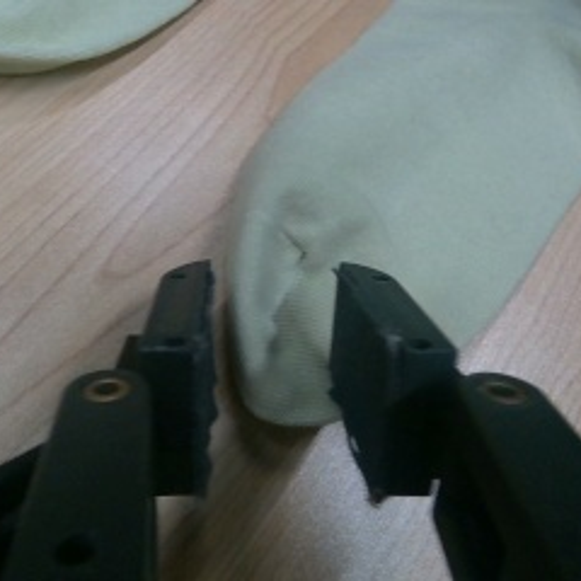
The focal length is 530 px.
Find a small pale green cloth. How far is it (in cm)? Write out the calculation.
Pixel: (420, 168)
Edges: (318, 78), (524, 273)
Size in pixels = sqrt((524 - 318)^2 + (273 - 78)^2) = 284 px
Real size: about 7.1 cm
Distance from the camera = focal length * real size / size in pixels = 530 * 7.1 / 284 = 13.2 cm
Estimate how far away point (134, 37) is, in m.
0.140
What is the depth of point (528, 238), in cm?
13.2
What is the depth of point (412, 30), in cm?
15.3
